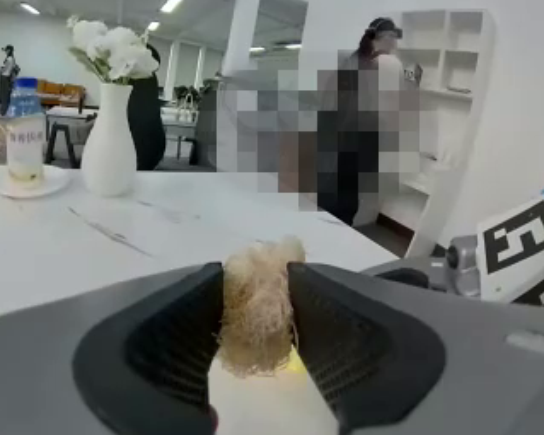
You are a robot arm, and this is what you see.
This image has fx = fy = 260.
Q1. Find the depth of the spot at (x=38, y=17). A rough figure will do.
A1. 3.1 metres

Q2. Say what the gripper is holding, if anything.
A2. The gripper is holding a tan, fibrous object that looks like a loofah or scrubber.

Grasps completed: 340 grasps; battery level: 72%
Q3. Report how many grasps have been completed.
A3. 340 grasps

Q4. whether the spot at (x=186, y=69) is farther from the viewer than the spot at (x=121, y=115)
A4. yep

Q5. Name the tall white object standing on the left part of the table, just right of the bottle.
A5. A white vase with white flowers

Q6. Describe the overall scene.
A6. A black gripper reaches over a white marble-patterned table in a bright indoor room. White flowers in a vase and a bottle with a blue cap are on the left, while a person stands near white shelves on the right, partly hidden by pixelation. More furniture and people are visible in the background.

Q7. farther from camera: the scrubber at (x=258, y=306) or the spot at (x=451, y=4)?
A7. the spot at (x=451, y=4)

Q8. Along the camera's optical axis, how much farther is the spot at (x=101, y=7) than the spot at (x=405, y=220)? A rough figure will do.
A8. 1.1 metres

